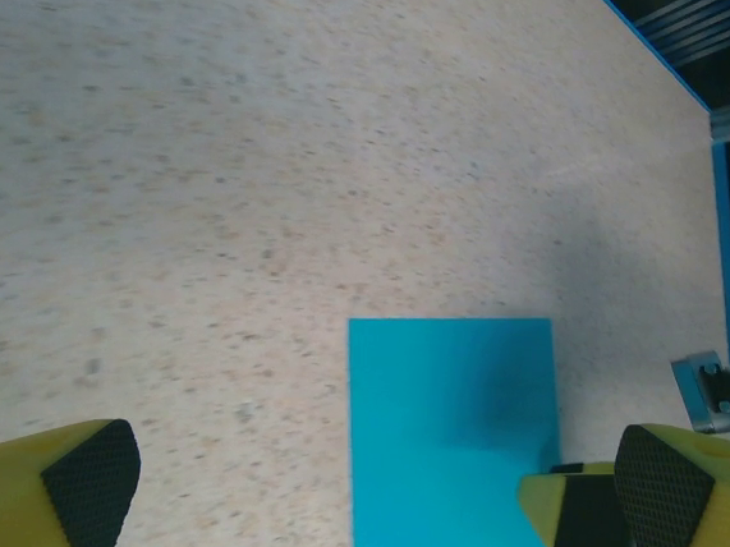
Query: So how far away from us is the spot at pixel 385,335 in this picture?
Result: roughly 0.271 m
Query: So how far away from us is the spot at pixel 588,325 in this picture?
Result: roughly 0.410 m
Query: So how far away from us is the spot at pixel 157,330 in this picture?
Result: roughly 0.198 m
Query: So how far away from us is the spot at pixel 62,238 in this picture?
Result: roughly 0.180 m
